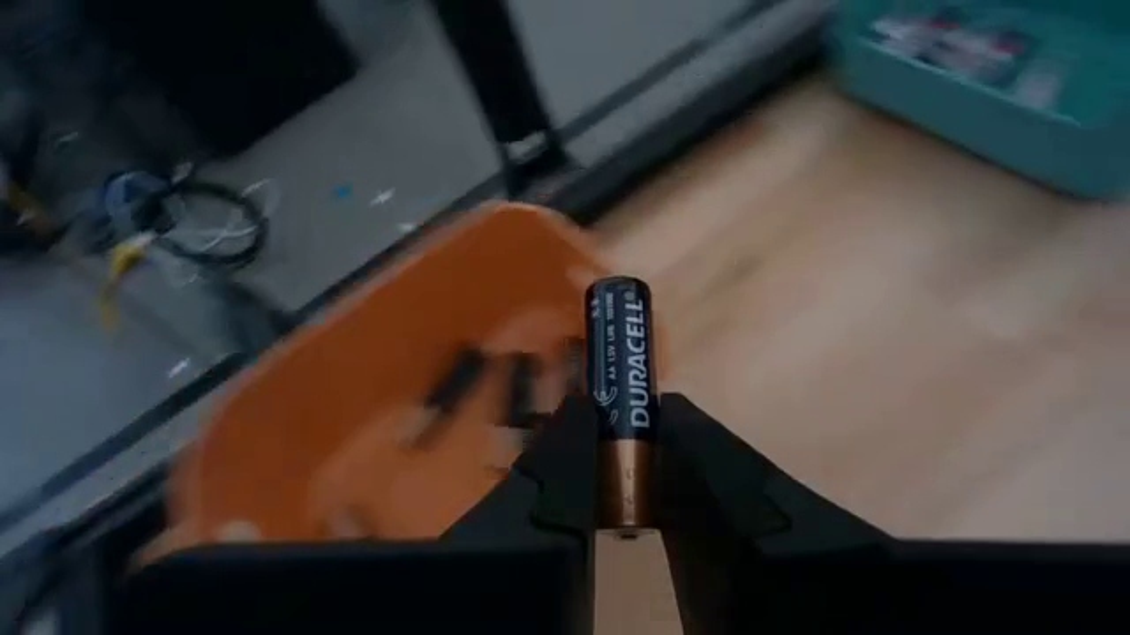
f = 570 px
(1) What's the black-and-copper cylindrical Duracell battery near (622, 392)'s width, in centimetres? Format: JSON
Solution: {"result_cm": 1.0}
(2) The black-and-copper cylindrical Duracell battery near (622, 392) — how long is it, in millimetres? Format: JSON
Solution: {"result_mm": 47}
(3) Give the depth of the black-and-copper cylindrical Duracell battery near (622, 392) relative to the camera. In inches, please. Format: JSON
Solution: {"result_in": 3.9}
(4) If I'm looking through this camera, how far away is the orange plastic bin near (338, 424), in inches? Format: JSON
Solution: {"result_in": 9.2}
